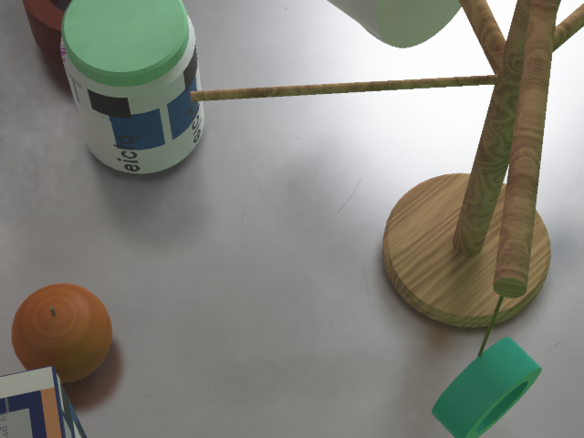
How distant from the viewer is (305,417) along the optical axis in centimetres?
75.8

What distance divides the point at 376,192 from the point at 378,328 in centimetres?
10.2

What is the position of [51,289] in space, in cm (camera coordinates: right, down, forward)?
(-14.8, 4.4, 74.1)

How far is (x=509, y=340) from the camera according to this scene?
52.4cm

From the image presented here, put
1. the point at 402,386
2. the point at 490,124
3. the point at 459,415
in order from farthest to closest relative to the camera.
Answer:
the point at 402,386 → the point at 490,124 → the point at 459,415

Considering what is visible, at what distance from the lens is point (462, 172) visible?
843 mm

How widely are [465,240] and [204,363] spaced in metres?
0.186

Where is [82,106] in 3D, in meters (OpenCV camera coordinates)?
(-0.136, -0.073, 0.784)

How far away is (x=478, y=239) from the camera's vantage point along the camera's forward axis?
775 mm

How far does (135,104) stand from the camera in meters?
0.759

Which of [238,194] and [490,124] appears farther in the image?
[238,194]

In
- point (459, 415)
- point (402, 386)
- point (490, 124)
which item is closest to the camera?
point (459, 415)

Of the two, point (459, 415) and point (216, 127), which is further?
point (216, 127)

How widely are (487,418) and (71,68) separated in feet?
1.197

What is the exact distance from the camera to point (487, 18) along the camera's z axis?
0.640 m

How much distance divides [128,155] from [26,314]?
0.455ft

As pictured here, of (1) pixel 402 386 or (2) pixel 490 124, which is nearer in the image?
(2) pixel 490 124

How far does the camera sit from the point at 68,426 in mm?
625

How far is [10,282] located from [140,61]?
0.586 ft

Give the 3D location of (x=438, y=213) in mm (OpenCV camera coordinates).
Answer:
(99, -4, 811)

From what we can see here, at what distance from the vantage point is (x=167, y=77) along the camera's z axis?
755 mm

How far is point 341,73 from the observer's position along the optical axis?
882 millimetres
